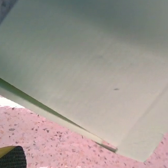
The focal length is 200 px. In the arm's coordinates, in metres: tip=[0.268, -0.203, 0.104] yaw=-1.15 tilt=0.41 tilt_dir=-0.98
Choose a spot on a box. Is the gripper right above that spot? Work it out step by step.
Box: at (113, 48)
Where the gripper would land: (94, 119)
Error right in the picture ≈ 0.014 m
Error up in the picture ≈ 0.042 m
Picture right, in the arm's axes = (cos(yaw), sin(yaw)) = (cos(-1.15), sin(-1.15)) = (0.408, -0.913)
Picture up, in the arm's axes = (-sin(yaw), cos(yaw)) = (0.913, 0.408)
Move = error right · picture right + error up · picture up = 0.014 · (0.408, -0.913) + 0.042 · (0.913, 0.408) = (0.044, 0.004) m
New position = tip + move = (0.268, -0.203) + (0.044, 0.004) = (0.312, -0.199) m
Distance to move = √(0.044² + 0.004²) = 0.044 m
Lined up (within 0.02 m)? 0.044 ≥ 0.02, so no
